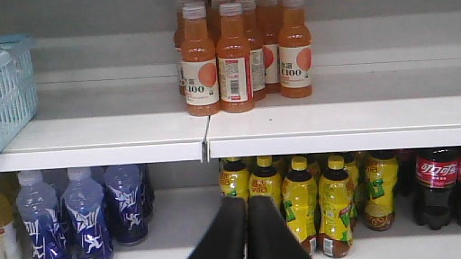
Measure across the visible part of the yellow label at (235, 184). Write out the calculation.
Actual size ≈ 5.8 cm
Endpoints: (220, 184), (248, 184)
Apparent size = 248 - 220 = 28 px
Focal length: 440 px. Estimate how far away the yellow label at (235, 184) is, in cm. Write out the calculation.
Depth = focal length × actual size / apparent size = 440 × 5.8 / 28 = 91.1 cm
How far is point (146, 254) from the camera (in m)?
0.94
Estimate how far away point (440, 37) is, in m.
1.01
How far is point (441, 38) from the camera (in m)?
1.01
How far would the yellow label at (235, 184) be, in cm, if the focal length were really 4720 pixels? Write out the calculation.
Depth = focal length × actual size / apparent size = 4720 × 5.8 / 28 = 977.7 cm
